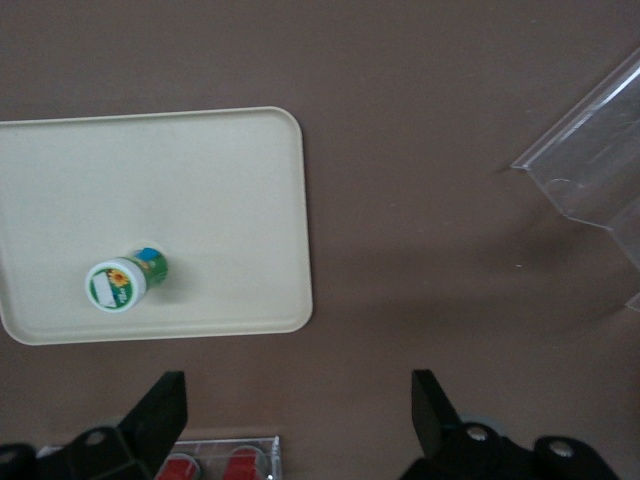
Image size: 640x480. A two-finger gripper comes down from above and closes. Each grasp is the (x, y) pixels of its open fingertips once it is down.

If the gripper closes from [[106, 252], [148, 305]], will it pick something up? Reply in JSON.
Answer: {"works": true}

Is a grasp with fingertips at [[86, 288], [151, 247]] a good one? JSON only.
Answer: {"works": true}

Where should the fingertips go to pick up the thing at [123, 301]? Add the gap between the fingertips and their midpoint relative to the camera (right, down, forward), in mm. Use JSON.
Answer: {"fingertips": [[106, 249], [147, 307]], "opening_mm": 75, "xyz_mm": [-211, 41, 409]}

